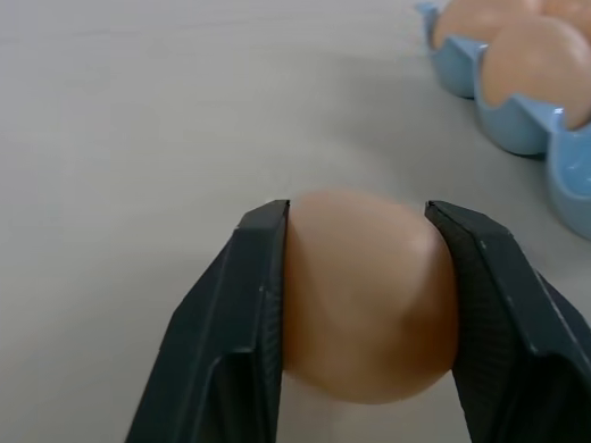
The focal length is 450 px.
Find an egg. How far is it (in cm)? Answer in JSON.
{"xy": [369, 294], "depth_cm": 7.8}
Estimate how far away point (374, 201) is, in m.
0.093
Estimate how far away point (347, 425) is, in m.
0.080
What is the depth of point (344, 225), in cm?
8.6
